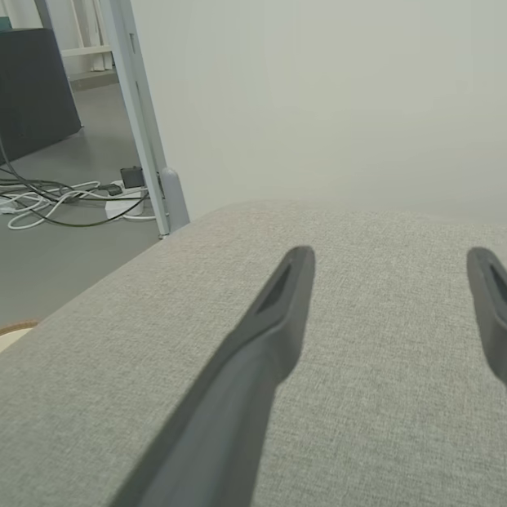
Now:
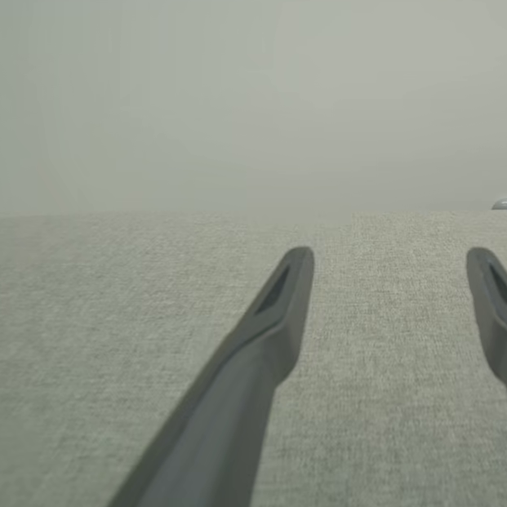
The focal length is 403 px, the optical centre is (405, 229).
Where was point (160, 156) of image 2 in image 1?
[374, 166]
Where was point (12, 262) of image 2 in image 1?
[350, 231]
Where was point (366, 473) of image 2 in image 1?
out of view
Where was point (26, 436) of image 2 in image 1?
[417, 315]
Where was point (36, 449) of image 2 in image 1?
[425, 321]
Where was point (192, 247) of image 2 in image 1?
[450, 238]
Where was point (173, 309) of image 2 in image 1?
[458, 271]
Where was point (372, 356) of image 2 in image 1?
out of view
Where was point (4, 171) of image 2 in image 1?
[266, 164]
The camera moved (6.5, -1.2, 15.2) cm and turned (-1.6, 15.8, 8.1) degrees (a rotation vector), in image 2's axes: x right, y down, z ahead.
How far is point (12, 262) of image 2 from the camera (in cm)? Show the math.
In image 1: (350, 231)
Lens distortion: too large to triangulate
Estimated depth ≈ 22.6 cm
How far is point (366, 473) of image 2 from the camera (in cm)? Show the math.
In image 1: out of view, so can't triangulate
Estimated depth ≈ 12.2 cm
